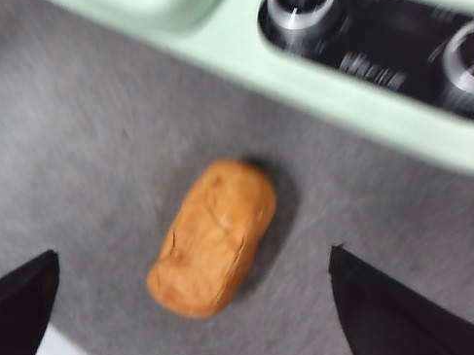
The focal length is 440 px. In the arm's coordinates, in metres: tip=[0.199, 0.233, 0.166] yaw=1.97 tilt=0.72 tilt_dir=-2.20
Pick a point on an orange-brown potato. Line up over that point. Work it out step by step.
Orange-brown potato: at (206, 257)
Going straight down, the gripper lands at: (299, 262)
Offset right in the image ≈ -0.038 m
Offset up in the image ≈ 0.002 m
Image right, in the arm's axes = (cos(yaw), sin(yaw)) = (cos(1.97), sin(1.97)) = (-0.389, 0.921)
Image up, in the arm's axes = (-sin(yaw), cos(yaw)) = (-0.921, -0.389)
Move = offset right × image right + offset up × image up = -0.038 × (-0.389, 0.921) + 0.002 × (-0.921, -0.389) = (0.013, -0.036) m
Target = tip + move = (0.199, 0.233) + (0.013, -0.036) = (0.212, 0.197) m
Distance to move = √(0.013² + (-0.036)²) = 0.038 m
Lined up before the move (within 0.02 m)? 0.038 ≥ 0.02, so no
